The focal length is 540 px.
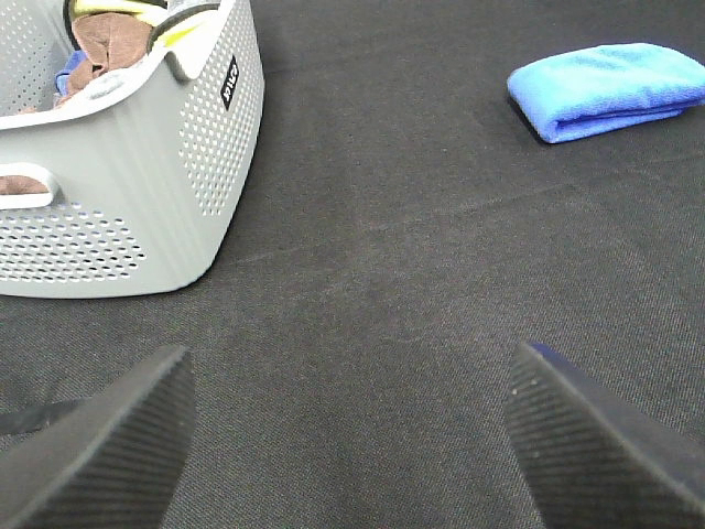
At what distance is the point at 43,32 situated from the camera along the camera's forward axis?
1.982 feet

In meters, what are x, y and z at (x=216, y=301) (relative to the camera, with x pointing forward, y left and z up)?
(0.446, 0.110, -0.050)

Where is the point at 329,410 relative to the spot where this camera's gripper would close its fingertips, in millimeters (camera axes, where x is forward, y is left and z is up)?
(258, 14, -86)

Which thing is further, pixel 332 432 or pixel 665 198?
pixel 665 198

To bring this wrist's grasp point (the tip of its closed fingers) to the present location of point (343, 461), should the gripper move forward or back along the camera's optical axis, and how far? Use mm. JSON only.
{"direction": "forward", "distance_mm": 235}

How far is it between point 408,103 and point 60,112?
0.381m

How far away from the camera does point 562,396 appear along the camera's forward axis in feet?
0.313

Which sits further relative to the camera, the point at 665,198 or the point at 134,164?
the point at 665,198

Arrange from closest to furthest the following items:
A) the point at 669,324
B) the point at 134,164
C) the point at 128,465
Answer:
the point at 128,465
the point at 134,164
the point at 669,324

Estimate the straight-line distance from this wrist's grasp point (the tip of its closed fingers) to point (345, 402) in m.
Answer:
0.273

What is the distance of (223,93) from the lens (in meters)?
0.458

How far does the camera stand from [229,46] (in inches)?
18.59

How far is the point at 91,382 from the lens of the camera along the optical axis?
407 millimetres

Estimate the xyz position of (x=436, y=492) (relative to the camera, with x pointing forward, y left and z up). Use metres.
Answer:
(0.339, -0.053, -0.156)

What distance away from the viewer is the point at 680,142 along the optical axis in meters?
0.528

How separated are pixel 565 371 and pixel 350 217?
39.9 cm

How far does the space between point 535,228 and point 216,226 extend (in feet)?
0.895

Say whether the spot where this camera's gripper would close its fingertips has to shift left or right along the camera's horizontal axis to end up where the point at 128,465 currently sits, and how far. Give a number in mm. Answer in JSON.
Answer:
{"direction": "left", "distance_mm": 36}

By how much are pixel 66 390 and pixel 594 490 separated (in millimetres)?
410

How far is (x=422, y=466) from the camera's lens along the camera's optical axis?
0.350 meters

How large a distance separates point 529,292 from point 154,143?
296 millimetres

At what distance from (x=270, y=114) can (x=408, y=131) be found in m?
0.157

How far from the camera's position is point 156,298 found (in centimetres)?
45.4

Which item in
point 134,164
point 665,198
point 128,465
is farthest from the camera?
point 665,198

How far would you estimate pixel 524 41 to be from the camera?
2.179 ft

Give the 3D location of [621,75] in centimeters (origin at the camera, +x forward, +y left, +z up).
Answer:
(53.3, -26.3, 16.0)

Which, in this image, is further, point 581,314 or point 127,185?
point 581,314
